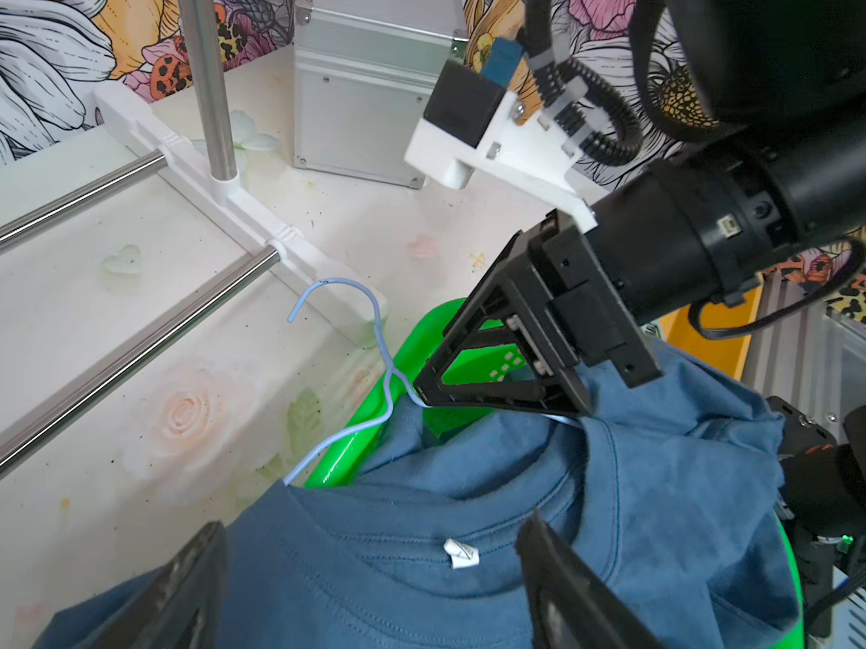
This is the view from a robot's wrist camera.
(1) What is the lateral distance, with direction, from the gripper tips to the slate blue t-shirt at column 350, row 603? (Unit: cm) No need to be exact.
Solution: Around 1 cm left.
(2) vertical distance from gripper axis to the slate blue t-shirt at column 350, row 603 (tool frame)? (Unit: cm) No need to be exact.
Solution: Move 8 cm down.
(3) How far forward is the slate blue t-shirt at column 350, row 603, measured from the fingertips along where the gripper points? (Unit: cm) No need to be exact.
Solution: Still 3 cm.
